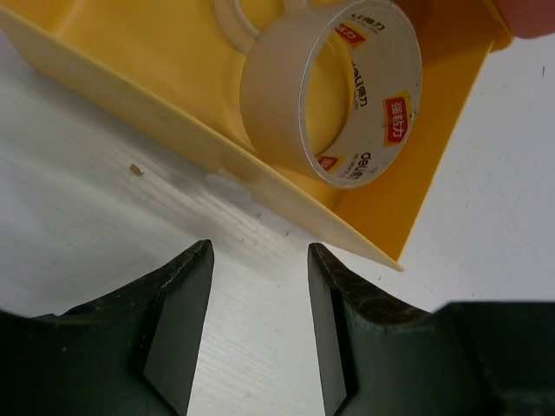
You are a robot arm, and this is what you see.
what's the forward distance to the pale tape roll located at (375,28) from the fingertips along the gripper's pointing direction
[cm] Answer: 9.4
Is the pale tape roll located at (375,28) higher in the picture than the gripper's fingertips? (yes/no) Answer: Yes
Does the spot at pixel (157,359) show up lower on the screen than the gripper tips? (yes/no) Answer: Yes
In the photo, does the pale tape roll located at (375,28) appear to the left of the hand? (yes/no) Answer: No
